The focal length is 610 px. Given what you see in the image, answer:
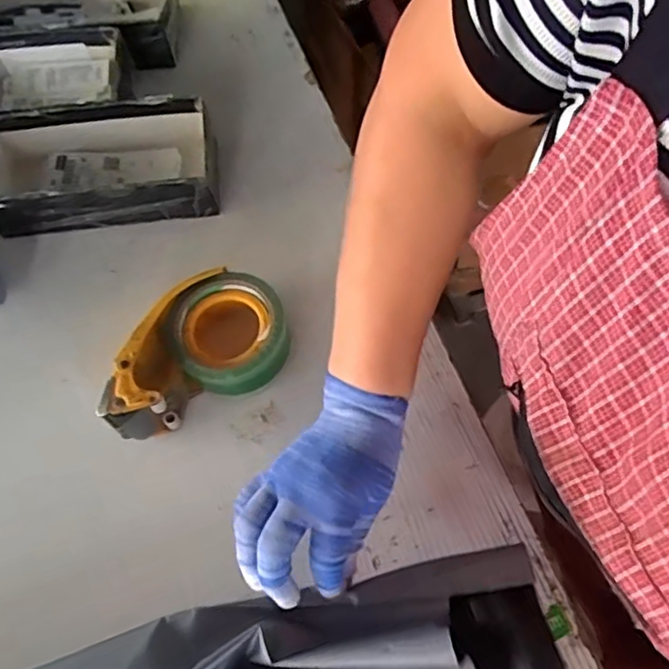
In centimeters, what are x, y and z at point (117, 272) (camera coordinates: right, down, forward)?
(-20.5, -5.7, 60.0)

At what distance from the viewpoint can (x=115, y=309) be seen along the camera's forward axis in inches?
22.73

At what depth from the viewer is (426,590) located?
0.42 meters

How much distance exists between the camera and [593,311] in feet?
0.83

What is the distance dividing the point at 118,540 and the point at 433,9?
0.48 m

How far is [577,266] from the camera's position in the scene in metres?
0.25

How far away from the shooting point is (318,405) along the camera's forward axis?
52.4cm

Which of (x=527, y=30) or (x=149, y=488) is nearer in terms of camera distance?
(x=527, y=30)

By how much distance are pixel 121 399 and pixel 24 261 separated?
0.677ft

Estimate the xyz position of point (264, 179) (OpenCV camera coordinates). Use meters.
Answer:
(-0.070, -0.158, 0.648)

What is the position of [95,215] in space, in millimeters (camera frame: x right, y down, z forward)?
(-229, -112, 614)

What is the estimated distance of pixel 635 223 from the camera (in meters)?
0.23

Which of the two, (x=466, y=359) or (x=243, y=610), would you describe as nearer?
(x=243, y=610)

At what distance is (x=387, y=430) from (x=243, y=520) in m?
0.12

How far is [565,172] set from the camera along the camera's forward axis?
0.835 feet

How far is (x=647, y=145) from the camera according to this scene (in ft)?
0.71

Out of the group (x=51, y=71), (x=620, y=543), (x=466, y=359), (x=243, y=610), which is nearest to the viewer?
(x=620, y=543)

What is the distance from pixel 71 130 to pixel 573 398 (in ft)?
1.93

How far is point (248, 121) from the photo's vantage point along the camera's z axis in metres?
0.69

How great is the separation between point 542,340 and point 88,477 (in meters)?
0.43

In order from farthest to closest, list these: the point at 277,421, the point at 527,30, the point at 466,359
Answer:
the point at 466,359 → the point at 277,421 → the point at 527,30

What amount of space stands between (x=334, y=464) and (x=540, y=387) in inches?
6.80
